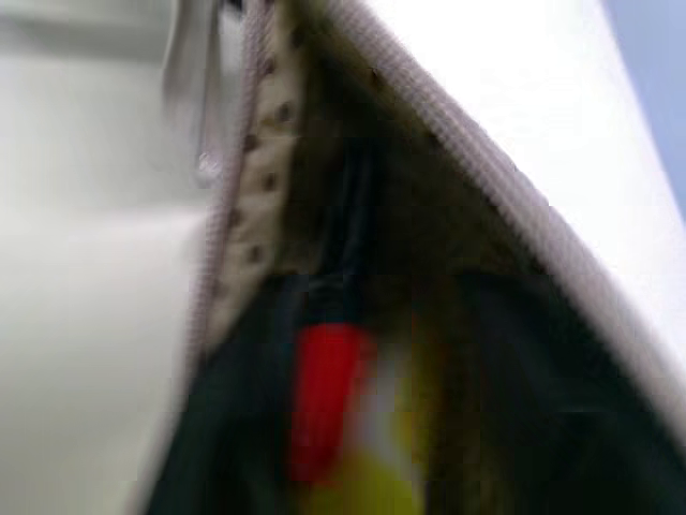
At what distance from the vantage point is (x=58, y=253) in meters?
0.13

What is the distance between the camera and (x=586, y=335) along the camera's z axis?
0.216 ft

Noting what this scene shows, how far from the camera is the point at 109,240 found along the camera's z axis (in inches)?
5.32

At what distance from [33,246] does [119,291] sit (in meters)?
0.03

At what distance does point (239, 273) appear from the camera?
0.08 metres

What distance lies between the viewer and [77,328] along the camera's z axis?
123 mm

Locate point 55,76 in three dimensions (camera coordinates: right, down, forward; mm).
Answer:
(-95, -61, 140)

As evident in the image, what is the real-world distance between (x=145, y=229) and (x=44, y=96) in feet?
0.17

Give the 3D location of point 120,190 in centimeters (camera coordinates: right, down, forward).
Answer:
(-7.3, -2.2, 14.2)

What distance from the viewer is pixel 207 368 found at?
65 mm

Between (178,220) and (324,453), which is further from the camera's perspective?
(178,220)

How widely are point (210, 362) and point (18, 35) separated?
0.14m

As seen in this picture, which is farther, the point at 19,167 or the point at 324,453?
the point at 19,167

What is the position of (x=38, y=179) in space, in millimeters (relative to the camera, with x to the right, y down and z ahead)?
(-92, -24, 129)

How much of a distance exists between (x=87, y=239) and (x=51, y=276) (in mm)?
15

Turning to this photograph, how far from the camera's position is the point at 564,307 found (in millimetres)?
69

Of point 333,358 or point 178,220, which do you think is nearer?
point 333,358

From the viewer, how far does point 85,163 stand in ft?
0.45

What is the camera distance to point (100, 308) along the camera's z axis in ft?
0.42

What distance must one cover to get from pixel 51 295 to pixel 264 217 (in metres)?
0.08

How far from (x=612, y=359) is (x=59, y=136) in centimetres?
16.0
